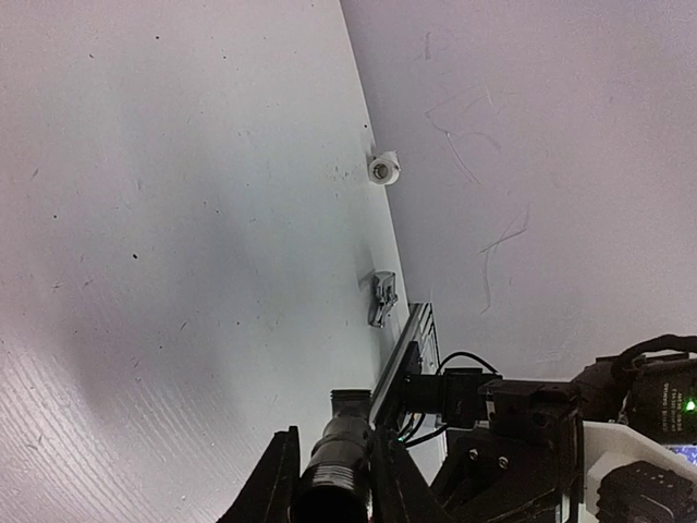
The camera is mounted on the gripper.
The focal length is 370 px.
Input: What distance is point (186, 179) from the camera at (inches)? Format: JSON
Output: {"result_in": 9.1}
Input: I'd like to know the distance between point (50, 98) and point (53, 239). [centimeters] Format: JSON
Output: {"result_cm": 7.5}
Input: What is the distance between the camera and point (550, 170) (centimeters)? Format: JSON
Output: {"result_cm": 50.0}
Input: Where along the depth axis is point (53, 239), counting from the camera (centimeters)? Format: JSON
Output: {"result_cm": 14.7}
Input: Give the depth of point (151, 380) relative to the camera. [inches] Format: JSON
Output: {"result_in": 7.6}
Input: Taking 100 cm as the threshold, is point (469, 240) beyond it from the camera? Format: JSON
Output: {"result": false}
